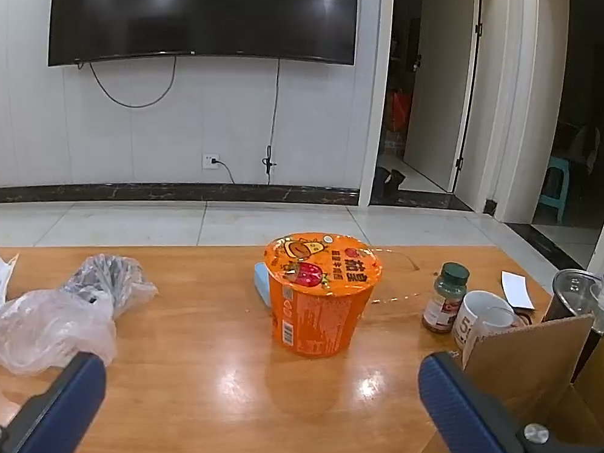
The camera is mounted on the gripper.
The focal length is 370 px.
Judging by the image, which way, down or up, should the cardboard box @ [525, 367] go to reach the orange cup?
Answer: Up.
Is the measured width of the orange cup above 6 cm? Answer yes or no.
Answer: Yes.
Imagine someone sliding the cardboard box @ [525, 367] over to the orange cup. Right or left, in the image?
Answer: Left.
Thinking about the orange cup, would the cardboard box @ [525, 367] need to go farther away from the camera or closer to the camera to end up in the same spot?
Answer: Farther.
